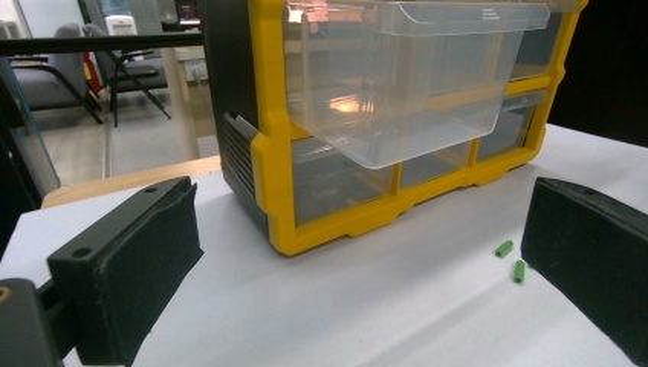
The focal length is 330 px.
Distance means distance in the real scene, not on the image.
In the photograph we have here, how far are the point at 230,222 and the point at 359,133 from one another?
0.204m

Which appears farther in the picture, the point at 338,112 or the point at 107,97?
the point at 107,97

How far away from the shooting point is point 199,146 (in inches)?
77.90

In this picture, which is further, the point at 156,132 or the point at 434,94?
the point at 156,132

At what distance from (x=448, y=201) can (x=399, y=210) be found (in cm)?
7.9

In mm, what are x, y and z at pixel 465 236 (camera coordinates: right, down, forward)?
(139, 52, 326)

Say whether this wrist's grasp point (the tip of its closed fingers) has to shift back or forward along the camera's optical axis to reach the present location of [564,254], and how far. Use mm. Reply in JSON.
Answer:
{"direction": "back", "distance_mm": 33}

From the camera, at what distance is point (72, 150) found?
219.6cm

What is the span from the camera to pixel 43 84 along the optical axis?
92.03 inches

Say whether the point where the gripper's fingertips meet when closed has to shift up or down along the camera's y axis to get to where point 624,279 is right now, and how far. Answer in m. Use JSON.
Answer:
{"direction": "down", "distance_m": 0.017}

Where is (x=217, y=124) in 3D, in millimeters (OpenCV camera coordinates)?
(-112, -62, 347)

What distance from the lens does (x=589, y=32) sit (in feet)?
2.645

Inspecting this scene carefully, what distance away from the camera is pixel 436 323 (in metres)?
0.237

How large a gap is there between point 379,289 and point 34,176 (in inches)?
50.32

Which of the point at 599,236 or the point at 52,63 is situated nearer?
the point at 599,236

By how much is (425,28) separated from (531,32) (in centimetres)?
27.0

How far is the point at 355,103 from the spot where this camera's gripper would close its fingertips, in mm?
95

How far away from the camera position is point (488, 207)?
37.2cm

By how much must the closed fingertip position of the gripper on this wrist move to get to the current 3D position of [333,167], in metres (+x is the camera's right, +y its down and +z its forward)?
(-0.001, -0.016, 0.176)

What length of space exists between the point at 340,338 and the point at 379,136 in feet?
0.457

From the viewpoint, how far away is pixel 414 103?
7.41 inches

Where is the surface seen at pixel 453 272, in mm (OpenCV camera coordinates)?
(110, 76, 283)

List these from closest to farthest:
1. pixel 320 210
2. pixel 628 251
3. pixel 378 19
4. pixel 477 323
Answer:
1. pixel 628 251
2. pixel 378 19
3. pixel 477 323
4. pixel 320 210

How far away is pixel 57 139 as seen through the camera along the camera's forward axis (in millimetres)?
2385

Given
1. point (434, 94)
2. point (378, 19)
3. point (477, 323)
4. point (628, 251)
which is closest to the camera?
point (628, 251)

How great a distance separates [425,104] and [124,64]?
3.184 m

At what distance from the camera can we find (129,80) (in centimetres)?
295.7
